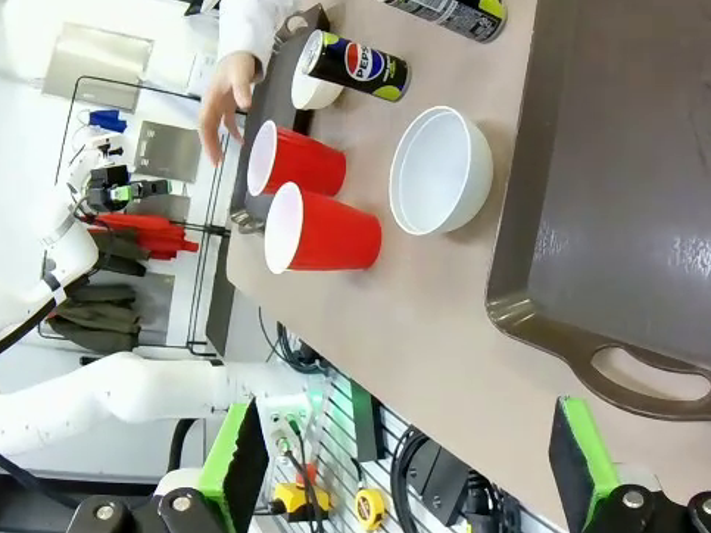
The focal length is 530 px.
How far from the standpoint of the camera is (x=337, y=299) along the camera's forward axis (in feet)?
2.201

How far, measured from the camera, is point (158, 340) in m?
4.155

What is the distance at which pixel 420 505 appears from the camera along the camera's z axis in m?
0.690

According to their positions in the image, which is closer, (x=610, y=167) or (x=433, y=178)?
(x=610, y=167)

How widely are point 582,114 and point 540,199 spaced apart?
7.3 centimetres

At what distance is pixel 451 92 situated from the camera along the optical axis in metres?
0.507

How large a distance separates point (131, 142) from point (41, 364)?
6.364ft

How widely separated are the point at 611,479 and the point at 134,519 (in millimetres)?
98

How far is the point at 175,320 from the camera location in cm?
420.6

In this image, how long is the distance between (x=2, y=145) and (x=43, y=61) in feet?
2.430

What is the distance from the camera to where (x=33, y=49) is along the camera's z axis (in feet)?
11.484

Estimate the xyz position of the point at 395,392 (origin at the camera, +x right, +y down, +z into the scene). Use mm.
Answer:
(40, 128, 533)

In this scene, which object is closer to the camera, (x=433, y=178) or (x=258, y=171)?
(x=433, y=178)

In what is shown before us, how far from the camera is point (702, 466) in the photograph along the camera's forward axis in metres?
0.248

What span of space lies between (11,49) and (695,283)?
4.682m

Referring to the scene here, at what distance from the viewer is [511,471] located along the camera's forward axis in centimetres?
38.1

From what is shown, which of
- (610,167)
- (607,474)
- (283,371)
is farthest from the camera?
(283,371)

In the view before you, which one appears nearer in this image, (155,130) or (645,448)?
(645,448)

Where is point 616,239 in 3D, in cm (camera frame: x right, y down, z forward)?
(17.3, -1.8, 32.5)

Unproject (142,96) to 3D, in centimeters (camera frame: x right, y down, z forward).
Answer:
(-175.6, -137.0, 396.7)

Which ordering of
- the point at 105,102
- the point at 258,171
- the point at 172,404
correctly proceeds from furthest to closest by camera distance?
the point at 105,102 > the point at 172,404 > the point at 258,171

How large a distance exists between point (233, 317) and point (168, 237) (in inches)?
33.18

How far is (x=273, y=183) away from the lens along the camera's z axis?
64.3 cm
